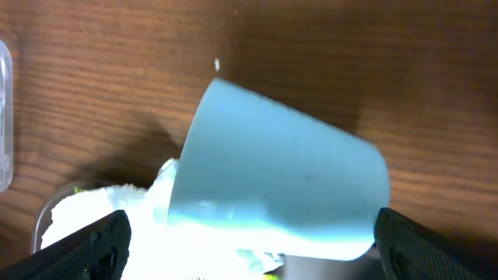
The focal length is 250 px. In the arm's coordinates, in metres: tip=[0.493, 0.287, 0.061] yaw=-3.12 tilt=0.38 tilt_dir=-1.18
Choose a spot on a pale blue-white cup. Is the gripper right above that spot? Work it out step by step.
Pale blue-white cup: pixel (281, 187)
Going straight down, the gripper lands at: (246, 231)
Offset right in the image ~ 0.013 m
Offset up in the image ~ 0.018 m
Image right, in the arm's axes = (cos(yaw), sin(yaw)) = (cos(-3.12), sin(-3.12)) = (-1.000, -0.022)
Image up, in the arm's axes = (-sin(yaw), cos(yaw)) = (0.022, -1.000)
Move = offset right * image right + offset up * image up = 0.013 * (-1.000, -0.022) + 0.018 * (0.022, -1.000) = (-0.013, -0.018) m
Target = tip + move = (0.493, 0.287) + (-0.013, -0.018) = (0.480, 0.269) m
Length of the move = sqrt((-0.013)**2 + (-0.018)**2) = 0.022 m
Lined up (within 0.02 m)? 0.022 >= 0.02, so no
